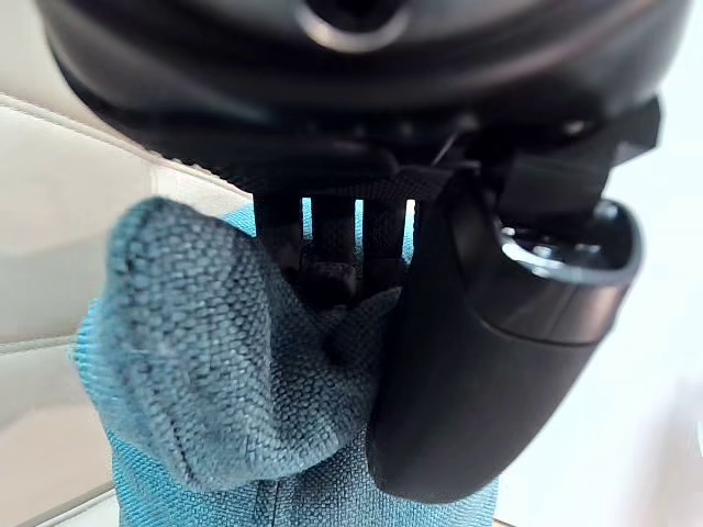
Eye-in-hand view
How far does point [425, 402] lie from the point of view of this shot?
6.3 centimetres.
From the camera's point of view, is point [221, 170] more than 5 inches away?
No.
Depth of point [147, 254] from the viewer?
5.0 centimetres.
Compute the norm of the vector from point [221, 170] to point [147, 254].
2.3 centimetres.
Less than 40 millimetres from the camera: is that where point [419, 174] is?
No.
